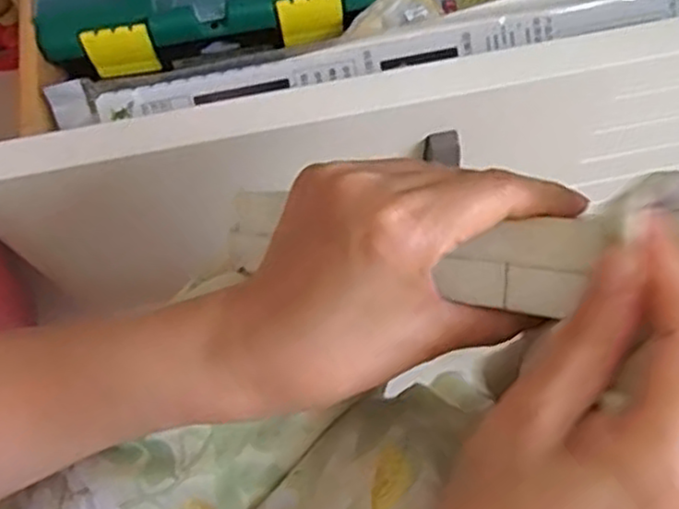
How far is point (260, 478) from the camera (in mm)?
305

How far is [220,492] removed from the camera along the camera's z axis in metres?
0.307

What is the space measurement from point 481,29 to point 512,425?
1.229ft

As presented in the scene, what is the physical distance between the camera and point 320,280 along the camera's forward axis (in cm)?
24.4

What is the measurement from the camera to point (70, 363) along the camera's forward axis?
289 millimetres

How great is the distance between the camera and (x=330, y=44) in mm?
538

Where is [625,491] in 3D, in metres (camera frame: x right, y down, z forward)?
(0.079, 0.066, 0.207)

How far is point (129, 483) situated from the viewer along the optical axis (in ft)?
1.038

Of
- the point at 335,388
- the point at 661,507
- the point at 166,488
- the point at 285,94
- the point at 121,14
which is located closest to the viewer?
the point at 661,507

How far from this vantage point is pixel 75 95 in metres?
0.515

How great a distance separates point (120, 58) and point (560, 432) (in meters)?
0.440

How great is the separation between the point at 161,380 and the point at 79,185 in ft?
0.645

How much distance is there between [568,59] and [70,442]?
333 mm

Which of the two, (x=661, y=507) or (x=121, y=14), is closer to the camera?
(x=661, y=507)

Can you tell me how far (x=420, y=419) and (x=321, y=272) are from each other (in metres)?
0.094

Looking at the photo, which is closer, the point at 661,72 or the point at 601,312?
the point at 601,312

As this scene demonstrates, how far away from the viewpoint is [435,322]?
0.262 m

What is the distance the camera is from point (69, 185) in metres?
0.426

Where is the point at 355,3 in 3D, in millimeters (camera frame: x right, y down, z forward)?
(12, -185, 537)

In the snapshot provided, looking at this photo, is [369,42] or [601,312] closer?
[601,312]

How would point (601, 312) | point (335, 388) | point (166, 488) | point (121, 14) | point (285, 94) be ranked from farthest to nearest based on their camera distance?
point (121, 14) > point (285, 94) > point (166, 488) > point (335, 388) > point (601, 312)

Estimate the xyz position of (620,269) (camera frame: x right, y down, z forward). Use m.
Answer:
(0.086, 0.005, 0.225)

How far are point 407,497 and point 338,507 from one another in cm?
2.8
